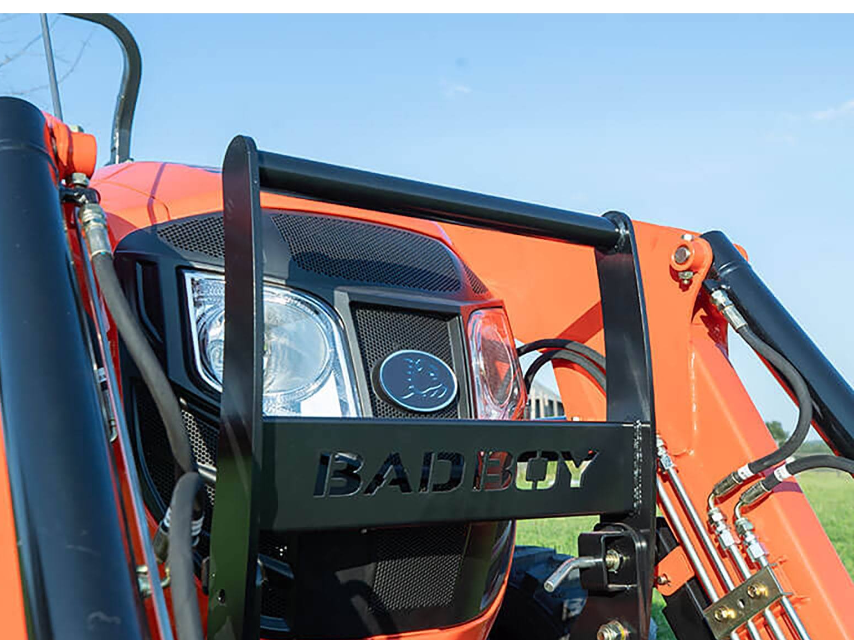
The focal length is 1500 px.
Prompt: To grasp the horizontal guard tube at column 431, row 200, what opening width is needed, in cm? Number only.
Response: 4.4

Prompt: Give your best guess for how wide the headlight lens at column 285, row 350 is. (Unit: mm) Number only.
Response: 182

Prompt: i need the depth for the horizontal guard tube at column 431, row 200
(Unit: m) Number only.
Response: 2.067

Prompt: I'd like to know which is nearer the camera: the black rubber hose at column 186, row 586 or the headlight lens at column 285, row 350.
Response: black rubber hose

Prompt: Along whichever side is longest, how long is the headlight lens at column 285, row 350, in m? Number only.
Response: 0.298

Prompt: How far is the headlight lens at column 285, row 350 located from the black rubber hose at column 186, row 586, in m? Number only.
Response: 0.666

